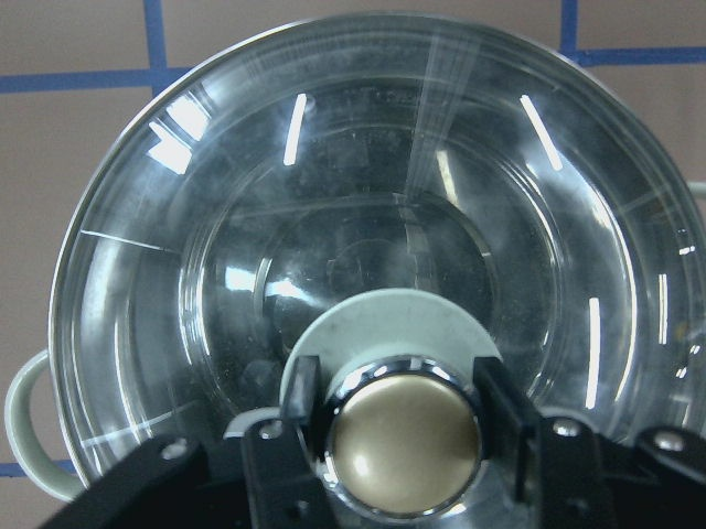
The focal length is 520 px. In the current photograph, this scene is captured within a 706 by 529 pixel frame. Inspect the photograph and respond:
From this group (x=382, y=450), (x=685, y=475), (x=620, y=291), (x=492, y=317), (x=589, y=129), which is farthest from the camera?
(x=492, y=317)

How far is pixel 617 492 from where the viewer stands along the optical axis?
0.098 m

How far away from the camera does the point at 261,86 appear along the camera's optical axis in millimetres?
184

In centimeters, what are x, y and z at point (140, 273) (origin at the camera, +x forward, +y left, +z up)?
(19.0, 8.2, -0.4)

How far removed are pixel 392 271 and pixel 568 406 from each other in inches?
3.94

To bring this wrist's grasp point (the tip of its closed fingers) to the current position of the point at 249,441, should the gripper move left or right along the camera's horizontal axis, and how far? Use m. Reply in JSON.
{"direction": "left", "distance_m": 0.035}

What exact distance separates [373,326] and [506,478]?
5.2 centimetres

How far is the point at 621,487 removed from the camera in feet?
0.322

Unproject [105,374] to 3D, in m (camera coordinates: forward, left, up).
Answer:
(0.186, 0.093, -0.040)

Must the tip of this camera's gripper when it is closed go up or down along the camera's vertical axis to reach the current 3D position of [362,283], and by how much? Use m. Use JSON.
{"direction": "up", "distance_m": 0.028}

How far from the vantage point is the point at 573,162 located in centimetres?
19.1

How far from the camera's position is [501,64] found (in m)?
0.176

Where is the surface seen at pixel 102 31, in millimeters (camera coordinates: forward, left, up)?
(292, 148, 132)

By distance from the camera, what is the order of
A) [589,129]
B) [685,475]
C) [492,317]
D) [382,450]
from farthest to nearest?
[492,317], [589,129], [382,450], [685,475]

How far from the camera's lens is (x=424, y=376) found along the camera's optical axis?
12.7 centimetres

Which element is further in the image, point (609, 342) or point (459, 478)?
point (609, 342)

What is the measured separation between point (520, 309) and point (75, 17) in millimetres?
288

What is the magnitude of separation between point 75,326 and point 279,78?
0.113m

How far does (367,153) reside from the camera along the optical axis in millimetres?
207

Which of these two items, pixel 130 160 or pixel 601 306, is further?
pixel 601 306

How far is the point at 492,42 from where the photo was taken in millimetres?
171

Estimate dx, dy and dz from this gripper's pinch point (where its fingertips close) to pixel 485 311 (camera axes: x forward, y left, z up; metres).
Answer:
(0.067, -0.043, 0.017)

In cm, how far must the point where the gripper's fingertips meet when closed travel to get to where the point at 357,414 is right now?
3.5

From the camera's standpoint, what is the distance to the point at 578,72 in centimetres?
16.7

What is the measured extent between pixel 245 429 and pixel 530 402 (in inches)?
2.58

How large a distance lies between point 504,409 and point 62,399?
151 mm
